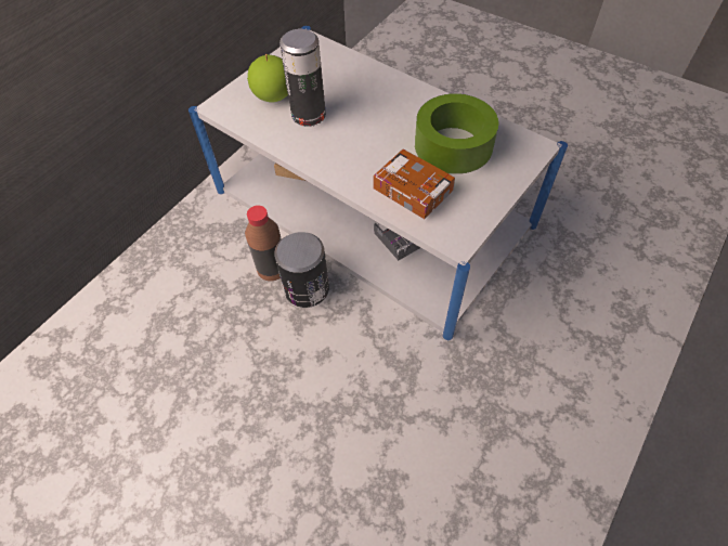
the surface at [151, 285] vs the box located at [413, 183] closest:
box located at [413, 183]
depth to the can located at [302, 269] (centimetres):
79.7
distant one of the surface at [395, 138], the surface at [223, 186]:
surface at [223, 186]
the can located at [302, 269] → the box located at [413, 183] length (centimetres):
20.1
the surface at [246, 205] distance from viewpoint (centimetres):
100.3
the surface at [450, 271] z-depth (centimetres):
90.5
